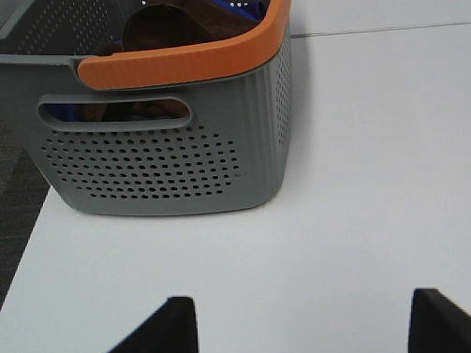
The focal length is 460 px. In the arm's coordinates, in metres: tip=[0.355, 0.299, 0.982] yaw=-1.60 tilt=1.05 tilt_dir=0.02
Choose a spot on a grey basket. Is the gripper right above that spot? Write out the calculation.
Grey basket: pixel (169, 159)
Going straight down, the gripper lands: below the picture
Error right in the picture ≈ -0.122 m
Error up in the picture ≈ 0.238 m
Picture right, in the arm's axes = (cos(yaw), sin(yaw)) = (cos(-1.60), sin(-1.60)) = (-0.029, -1.000)
Picture up, in the arm's axes = (-sin(yaw), cos(yaw)) = (1.000, -0.029)
Move = error right * picture right + error up * picture up = -0.122 * (-0.029, -1.000) + 0.238 * (1.000, -0.029) = (0.242, 0.115) m
Goal = tip + move = (0.355, 0.299) + (0.242, 0.115) = (0.597, 0.414) m
Length of the move = sqrt(0.242^2 + 0.115^2) = 0.268 m
Lined up (within 0.02 m)? 0.268 >= 0.02, so no
